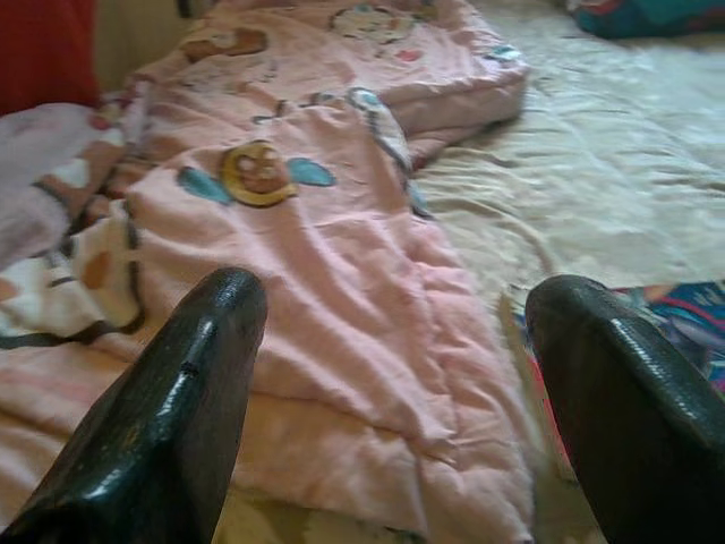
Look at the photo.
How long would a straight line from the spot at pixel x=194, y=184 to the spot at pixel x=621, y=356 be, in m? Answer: ~0.347 m
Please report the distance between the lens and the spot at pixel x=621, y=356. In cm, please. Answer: ~6.8 cm
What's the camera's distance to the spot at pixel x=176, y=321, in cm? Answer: ~7.6 cm
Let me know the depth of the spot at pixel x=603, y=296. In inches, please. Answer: ~3.3 in
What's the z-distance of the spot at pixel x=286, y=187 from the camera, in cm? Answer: ~38.0 cm
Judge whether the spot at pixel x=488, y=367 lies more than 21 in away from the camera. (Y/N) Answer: N
